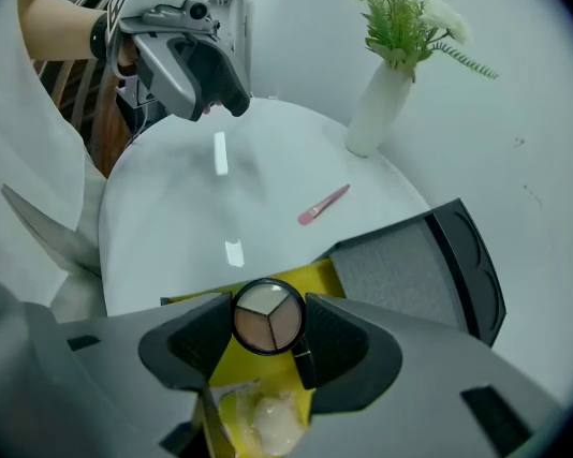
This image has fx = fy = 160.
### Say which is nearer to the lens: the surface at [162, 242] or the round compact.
the round compact

